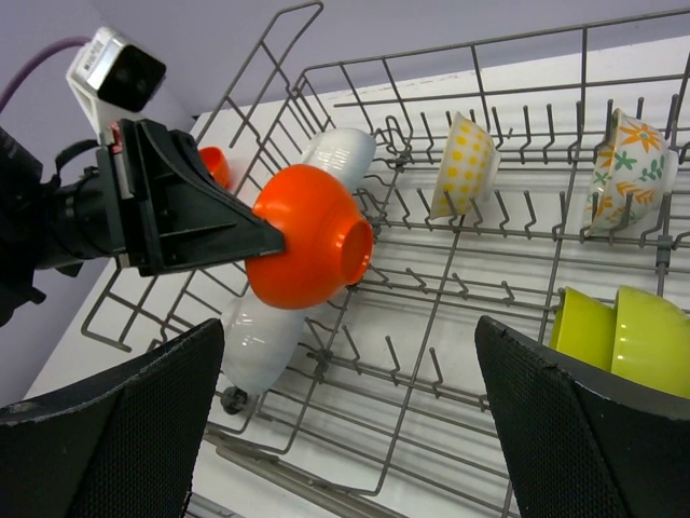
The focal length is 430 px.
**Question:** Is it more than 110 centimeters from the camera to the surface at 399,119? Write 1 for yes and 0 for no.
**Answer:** 0

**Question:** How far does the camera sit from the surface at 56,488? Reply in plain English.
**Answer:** The distance between the lens and the surface at 56,488 is 6.5 centimeters.

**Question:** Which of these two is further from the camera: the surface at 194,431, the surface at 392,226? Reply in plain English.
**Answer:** Seen from the camera, of the surface at 194,431 and the surface at 392,226 the further one is the surface at 392,226.

